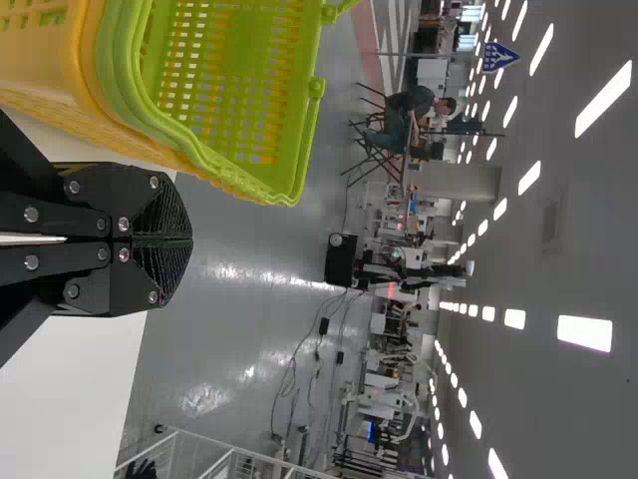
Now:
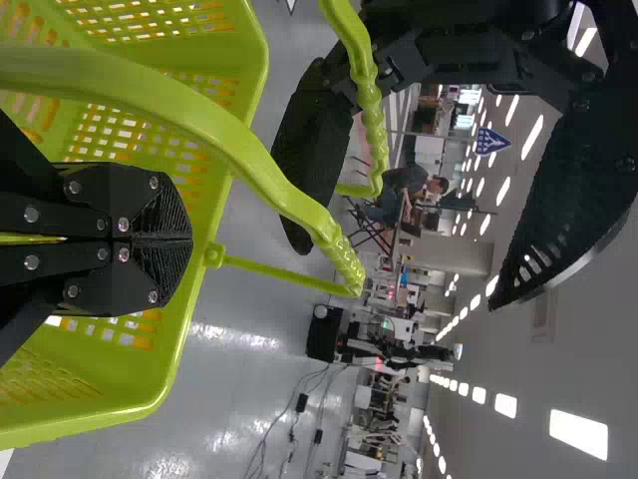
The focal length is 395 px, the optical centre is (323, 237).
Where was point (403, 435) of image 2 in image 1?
[417, 355]
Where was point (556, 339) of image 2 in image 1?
[564, 252]
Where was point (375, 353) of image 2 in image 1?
[390, 277]
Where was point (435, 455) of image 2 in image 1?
[447, 373]
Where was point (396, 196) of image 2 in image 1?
[403, 120]
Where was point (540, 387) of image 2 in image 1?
[548, 298]
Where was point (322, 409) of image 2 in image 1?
[342, 333]
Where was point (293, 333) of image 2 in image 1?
[311, 262]
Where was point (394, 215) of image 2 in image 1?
[402, 139]
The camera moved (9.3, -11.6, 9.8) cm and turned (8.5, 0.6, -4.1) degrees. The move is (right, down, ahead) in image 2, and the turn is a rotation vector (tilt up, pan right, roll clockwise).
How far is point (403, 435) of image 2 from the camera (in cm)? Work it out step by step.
Match in image 1: (417, 355)
Lens distortion: small
With the camera's turn undone = (417, 355) rotated by (-8.5, -0.6, 4.1) degrees = (407, 429)
Disparity in y = 429 - 435 = -6 px, too small to triangulate
Estimated depth ≈ 829.6 cm
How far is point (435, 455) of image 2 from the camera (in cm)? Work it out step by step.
Match in image 1: (447, 373)
Lens distortion: small
With the camera's turn undone = (447, 373) rotated by (-8.5, -0.6, 4.1) degrees = (438, 451)
Disparity in y = 451 - 455 = -4 px, too small to triangulate
Estimated depth ≈ 808.1 cm
